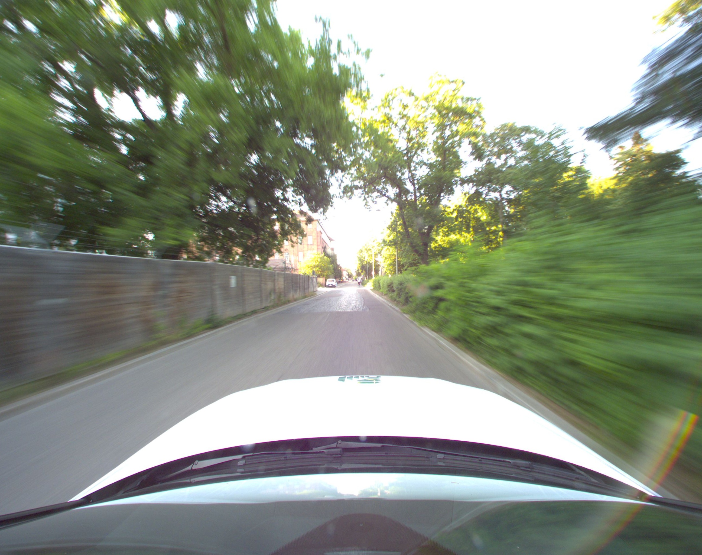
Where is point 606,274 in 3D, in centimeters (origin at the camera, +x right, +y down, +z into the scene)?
(267, -2, 280)

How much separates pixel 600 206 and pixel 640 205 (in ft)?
2.85

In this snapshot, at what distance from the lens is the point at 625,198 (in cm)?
408

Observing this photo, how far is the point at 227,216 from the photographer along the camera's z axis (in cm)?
983

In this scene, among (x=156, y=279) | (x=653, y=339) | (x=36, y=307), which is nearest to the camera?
(x=653, y=339)

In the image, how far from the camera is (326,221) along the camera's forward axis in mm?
13330

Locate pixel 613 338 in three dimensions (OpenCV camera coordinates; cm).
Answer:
(217, 52, 221)

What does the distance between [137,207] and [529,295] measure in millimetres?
8116

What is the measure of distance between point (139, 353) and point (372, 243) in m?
65.1

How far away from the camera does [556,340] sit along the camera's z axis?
310 cm

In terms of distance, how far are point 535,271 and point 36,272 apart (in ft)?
24.7

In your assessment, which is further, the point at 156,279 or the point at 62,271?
the point at 156,279

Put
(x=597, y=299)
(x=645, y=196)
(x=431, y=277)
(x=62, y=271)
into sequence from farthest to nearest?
(x=431, y=277) > (x=62, y=271) > (x=645, y=196) > (x=597, y=299)

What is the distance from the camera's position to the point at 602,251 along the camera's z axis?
3078 mm

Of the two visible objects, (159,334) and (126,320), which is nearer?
(126,320)

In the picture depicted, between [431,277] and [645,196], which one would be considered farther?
[431,277]

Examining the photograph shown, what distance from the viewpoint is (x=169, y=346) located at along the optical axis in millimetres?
6682

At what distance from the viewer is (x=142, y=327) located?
244 inches

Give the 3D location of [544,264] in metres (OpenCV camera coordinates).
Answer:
(2.34, -0.14, 3.26)

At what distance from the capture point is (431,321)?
303 inches

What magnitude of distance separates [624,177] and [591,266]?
2127 millimetres

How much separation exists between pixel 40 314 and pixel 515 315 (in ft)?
23.7

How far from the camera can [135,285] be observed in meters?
6.06
